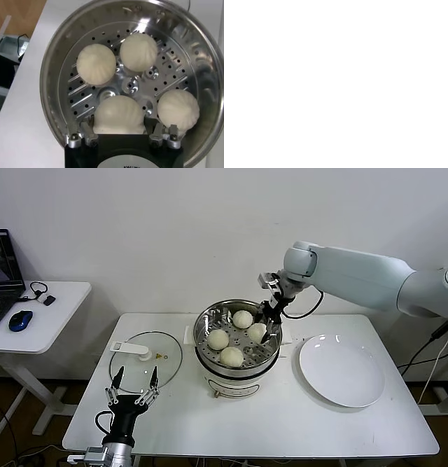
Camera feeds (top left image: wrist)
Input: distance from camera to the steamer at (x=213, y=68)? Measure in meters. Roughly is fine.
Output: 0.24m
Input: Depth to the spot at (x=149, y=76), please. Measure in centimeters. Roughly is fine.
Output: 31cm
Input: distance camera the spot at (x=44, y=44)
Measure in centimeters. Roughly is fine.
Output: 47cm
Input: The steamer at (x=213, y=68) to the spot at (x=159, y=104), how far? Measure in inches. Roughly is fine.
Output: 4in
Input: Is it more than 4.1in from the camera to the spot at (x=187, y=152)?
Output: yes
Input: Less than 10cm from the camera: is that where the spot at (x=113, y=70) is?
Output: no
